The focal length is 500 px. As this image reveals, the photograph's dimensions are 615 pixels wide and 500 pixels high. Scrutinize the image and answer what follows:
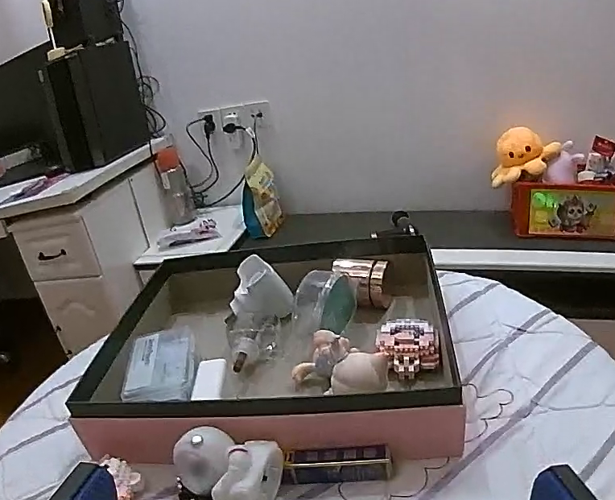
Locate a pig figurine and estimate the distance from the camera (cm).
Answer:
[359, 371], 33.0 cm

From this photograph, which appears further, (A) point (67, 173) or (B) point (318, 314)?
(A) point (67, 173)

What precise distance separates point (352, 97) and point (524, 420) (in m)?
1.269

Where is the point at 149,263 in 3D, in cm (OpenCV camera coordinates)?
(-45.9, 3.1, 139.8)

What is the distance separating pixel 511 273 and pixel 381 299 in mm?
813

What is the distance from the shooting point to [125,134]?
1457 mm

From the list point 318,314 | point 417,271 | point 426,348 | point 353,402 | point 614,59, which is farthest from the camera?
point 614,59

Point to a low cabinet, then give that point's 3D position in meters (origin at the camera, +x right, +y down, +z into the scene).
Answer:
[556,261], at (0.610, 0.011, 1.116)

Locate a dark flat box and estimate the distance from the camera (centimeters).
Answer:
(340,464), 28.4 centimeters

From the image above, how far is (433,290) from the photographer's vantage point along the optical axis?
41.6cm

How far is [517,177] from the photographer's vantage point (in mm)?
1209

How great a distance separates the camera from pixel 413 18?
1.293 m

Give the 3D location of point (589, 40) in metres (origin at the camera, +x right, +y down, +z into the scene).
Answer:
(0.788, -0.635, 1.172)

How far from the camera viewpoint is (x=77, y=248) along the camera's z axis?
1246 mm

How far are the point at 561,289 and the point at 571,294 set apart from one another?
0.031 m

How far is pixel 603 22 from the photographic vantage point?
1.137 meters

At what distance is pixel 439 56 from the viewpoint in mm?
1321

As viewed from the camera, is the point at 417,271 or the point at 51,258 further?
the point at 51,258

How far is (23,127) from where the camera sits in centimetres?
156.4

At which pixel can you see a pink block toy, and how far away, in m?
(413, 345), 0.368 m

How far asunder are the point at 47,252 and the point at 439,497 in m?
1.308
